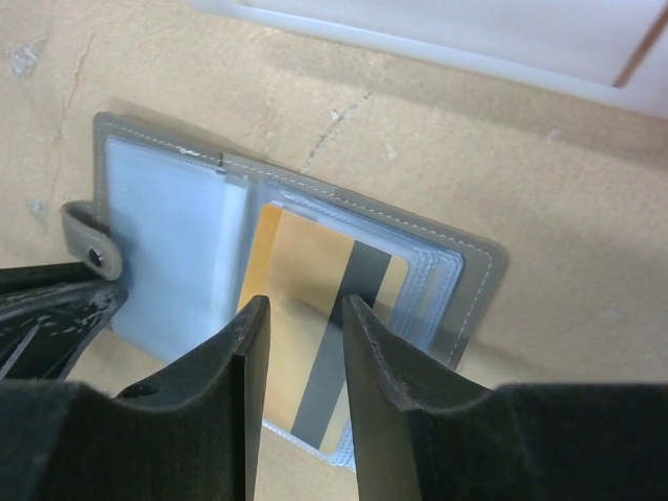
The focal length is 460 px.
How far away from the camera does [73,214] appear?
7.64 inches

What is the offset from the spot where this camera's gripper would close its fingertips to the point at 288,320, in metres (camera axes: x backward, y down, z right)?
(-0.019, 0.009, -0.008)

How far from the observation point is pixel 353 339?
11.9cm

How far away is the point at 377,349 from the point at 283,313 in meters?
0.077

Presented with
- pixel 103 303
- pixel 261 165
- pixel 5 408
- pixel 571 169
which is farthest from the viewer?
pixel 103 303

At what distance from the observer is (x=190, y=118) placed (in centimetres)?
16.7

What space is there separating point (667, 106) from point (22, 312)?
0.189 m

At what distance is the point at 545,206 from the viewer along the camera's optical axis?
0.435 ft

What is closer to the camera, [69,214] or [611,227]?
[611,227]

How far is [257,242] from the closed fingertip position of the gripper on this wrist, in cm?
3.2

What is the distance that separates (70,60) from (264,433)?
180 mm

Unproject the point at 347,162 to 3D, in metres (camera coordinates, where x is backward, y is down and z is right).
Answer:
(-0.150, -0.029, 0.004)

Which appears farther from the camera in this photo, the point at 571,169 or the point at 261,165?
the point at 261,165

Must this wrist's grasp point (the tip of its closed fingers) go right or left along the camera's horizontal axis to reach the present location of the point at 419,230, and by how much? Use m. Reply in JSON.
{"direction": "right", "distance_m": 0.036}

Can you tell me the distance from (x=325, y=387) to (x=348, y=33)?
0.120 metres

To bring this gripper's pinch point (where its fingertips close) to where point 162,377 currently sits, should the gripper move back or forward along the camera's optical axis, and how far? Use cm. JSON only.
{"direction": "back", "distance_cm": 6.9}

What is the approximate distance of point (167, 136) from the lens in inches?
6.73

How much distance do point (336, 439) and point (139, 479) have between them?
0.460 ft

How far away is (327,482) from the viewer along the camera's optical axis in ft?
0.654

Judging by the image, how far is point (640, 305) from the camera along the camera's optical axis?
0.432ft

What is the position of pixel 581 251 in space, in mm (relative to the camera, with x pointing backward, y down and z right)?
(-133, 0, 71)

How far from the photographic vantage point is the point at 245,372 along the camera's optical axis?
0.292 ft

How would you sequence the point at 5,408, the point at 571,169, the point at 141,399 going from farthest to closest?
the point at 571,169, the point at 141,399, the point at 5,408

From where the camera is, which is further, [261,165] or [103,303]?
[103,303]

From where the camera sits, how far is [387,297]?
6.05 inches

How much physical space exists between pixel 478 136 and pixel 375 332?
0.217 ft

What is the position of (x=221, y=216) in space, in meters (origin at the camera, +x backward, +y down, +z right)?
(-0.168, -0.013, -0.042)
